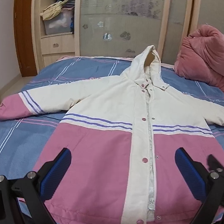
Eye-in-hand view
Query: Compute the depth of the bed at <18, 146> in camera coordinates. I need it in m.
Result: 0.313
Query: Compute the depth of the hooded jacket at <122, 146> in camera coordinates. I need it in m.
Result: 0.335
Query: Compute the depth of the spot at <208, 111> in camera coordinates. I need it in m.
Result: 0.450
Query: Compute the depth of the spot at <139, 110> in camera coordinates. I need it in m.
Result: 0.472
